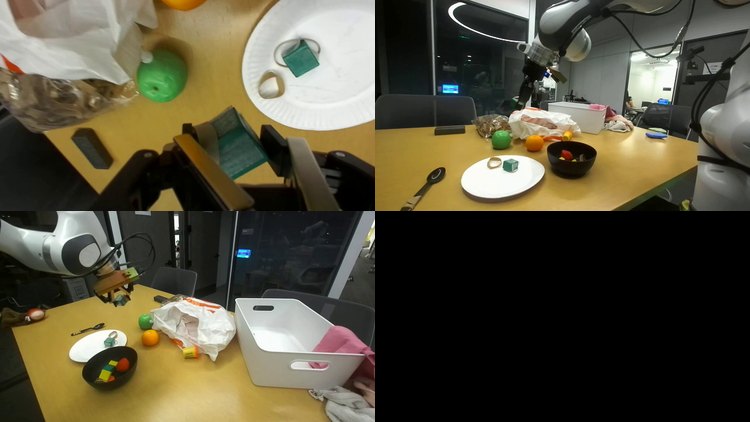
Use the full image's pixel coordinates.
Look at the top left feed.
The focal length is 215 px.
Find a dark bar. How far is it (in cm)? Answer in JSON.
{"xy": [92, 149], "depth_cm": 55.6}
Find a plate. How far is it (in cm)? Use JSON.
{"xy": [336, 108], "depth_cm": 33.7}
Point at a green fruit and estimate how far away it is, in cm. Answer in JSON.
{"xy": [162, 77], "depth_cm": 32.0}
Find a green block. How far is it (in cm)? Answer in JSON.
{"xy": [243, 155], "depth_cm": 14.6}
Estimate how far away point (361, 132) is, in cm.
35.4
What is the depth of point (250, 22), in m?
0.295
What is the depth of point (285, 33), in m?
0.288
